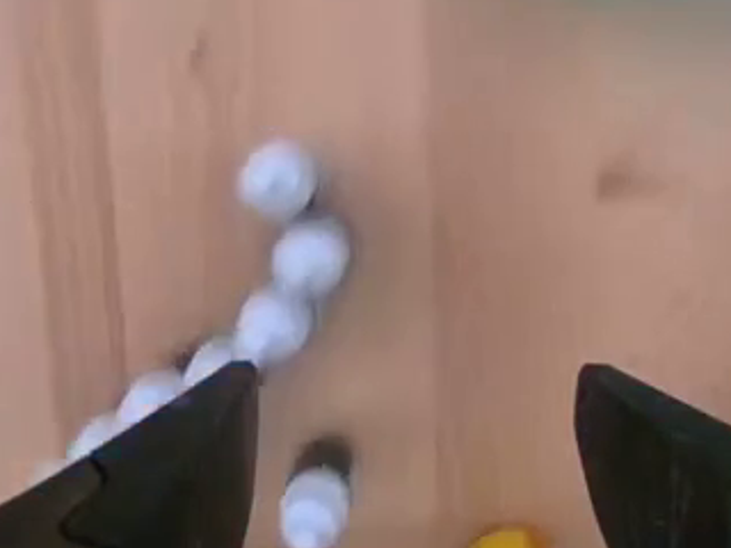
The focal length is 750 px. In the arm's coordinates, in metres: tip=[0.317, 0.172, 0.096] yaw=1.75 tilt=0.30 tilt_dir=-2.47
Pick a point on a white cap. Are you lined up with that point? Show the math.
White cap: pixel (316, 498)
Spot straight below the gripper: (445, 316)
Error right in the picture ≈ -0.030 m
Error up in the picture ≈ -0.043 m
Picture right, in the arm's axes = (cos(yaw), sin(yaw)) = (cos(1.75), sin(1.75)) = (-0.178, 0.984)
Picture up, in the arm's axes = (-sin(yaw), cos(yaw)) = (-0.984, -0.178)
Move = error right × picture right + error up × picture up = -0.030 × (-0.178, 0.984) + (-0.043) × (-0.984, -0.178) = (0.048, -0.022) m
New position = tip + move = (0.317, 0.172) + (0.048, -0.022) = (0.365, 0.150) m
Distance to move = √(0.048² + (-0.022)²) = 0.053 m
Lined up (within 0.02 m)? 0.053 ≥ 0.02, so no
